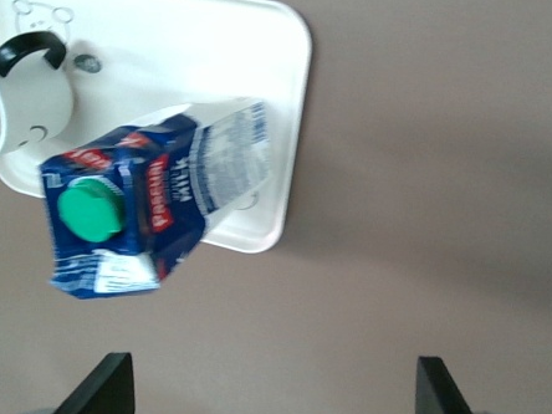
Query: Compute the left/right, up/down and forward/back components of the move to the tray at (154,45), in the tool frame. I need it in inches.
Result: left by 4.7, up by 6.1, forward by 10.3
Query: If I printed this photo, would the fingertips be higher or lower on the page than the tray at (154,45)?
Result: lower
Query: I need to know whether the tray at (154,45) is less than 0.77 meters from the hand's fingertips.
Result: yes
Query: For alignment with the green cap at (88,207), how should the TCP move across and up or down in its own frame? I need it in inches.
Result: left by 3.7, up by 1.8
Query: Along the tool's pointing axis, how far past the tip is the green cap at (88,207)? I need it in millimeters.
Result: 70
